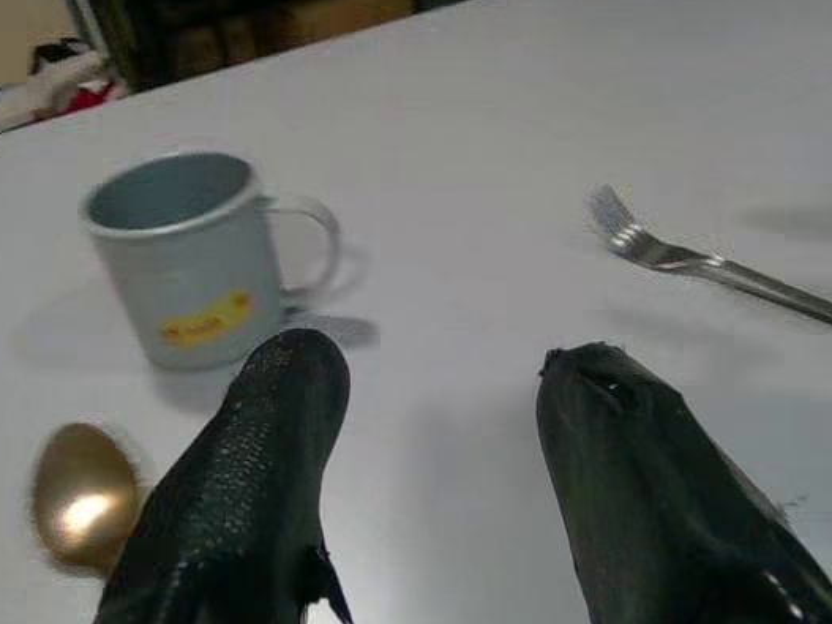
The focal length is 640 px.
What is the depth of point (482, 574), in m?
0.207
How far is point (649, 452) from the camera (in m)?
0.068
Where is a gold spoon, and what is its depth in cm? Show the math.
Position in the image: (79, 496)
Edges: (52, 559), (113, 438)
Size in the image = √((113 − 52)² + (559 − 438)²) = 136 px
Physical size ≈ 4.7 cm
Depth = focal length × physical size ÷ size in the image = 640 × 4.7 ÷ 136 = 22.1 cm
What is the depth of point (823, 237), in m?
0.326
